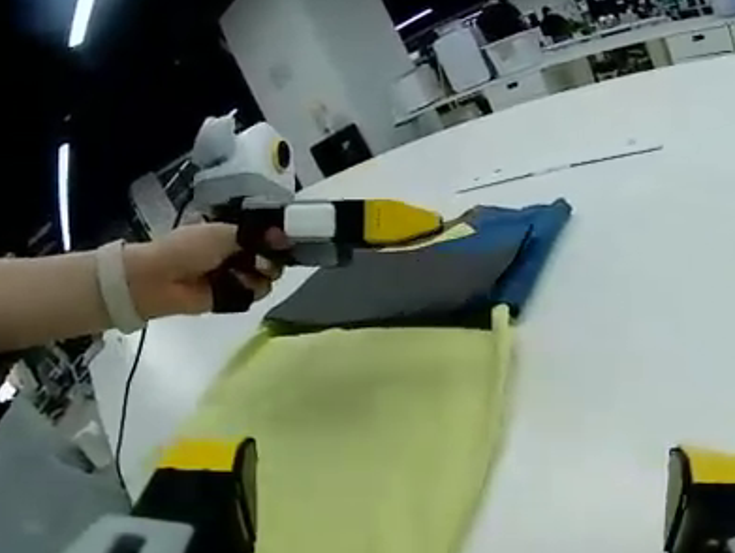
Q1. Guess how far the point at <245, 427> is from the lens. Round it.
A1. About 0.32m.

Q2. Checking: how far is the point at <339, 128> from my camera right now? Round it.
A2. About 2.83m.

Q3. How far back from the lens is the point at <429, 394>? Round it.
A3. About 0.24m.

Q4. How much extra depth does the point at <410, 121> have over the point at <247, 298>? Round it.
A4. About 2.54m.

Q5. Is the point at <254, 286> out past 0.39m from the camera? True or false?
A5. False.

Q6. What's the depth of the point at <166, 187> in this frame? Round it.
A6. About 5.44m.

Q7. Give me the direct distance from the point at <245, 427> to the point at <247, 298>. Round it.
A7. About 0.12m.

